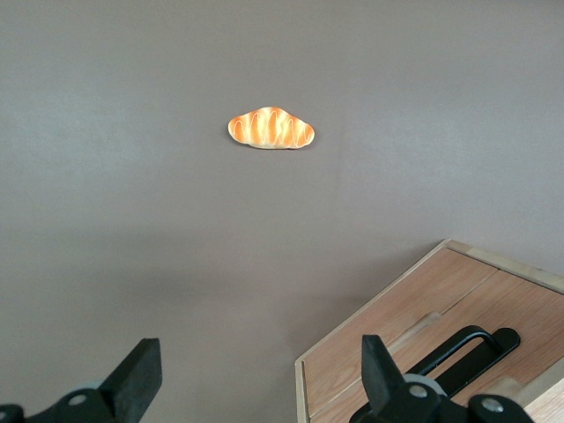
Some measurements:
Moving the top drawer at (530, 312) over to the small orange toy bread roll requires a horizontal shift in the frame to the left.
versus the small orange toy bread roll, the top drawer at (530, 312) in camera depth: closer
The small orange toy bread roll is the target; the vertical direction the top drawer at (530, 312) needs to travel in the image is up.
